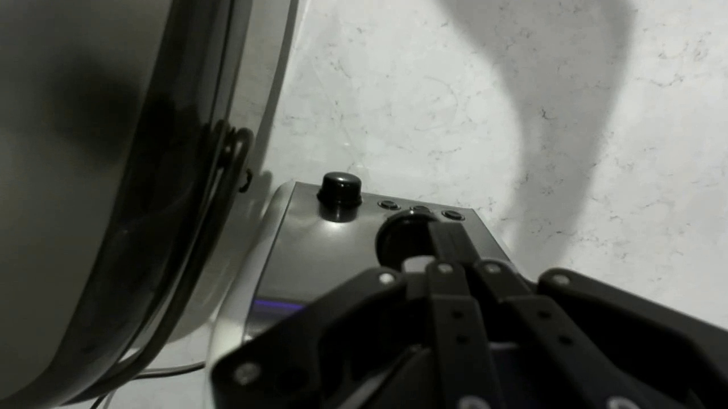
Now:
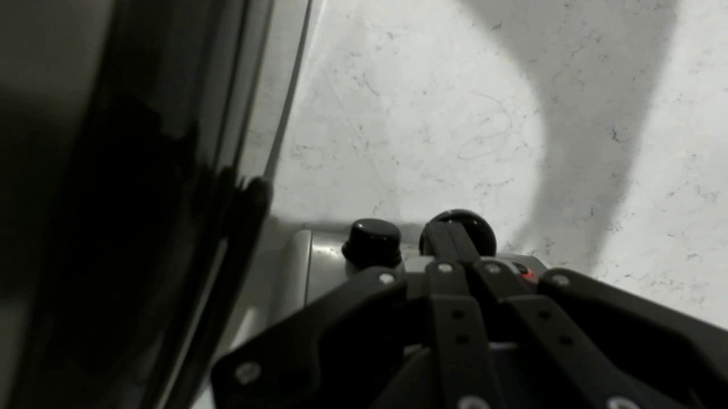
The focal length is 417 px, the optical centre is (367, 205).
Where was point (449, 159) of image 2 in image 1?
[407, 130]
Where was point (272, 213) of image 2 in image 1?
[264, 169]
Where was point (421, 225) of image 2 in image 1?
[385, 183]
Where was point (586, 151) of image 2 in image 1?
[520, 127]
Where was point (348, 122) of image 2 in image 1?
[327, 99]
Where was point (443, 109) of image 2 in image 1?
[403, 89]
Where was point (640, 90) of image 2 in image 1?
[564, 77]
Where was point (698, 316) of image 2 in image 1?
[621, 269]
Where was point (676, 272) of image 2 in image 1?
[601, 231]
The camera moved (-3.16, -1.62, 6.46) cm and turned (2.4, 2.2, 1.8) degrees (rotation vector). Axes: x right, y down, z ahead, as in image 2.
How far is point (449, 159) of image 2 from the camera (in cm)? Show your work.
Same point in image 1: (407, 130)
Lens distortion: small
Corrected for the turn = (407, 130) rotated by (-2.4, -2.2, -1.8) degrees = (389, 147)
Parallax in x = 389 − 449 = -60 px
Pixels from centre = 389 − 367 = 22 px
Depth = (focal length × move right − pixels from centre × move ahead) / parallax = (417 × (-3.16) − 22 × 6.46) / (-60) = (-1317.72 − 142.12) / (-60) = -1459.84 / (-60) = 24.3 cm
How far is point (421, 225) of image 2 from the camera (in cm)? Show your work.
Same point in image 1: (385, 183)
Lens distortion: small
Corrected for the turn = (385, 183) rotated by (-2.4, -2.2, -1.8) degrees = (369, 200)
Parallax in x = 369 − 421 = -52 px
Pixels from centre = 369 − 367 = 2 px
Depth = (focal length × move right − pixels from centre × move ahead) / parallax = (417 × (-3.16) − 2 × 6.46) / (-52) = (-1317.72 − 12.92) / (-52) = -1330.64 / (-52) = 25.6 cm
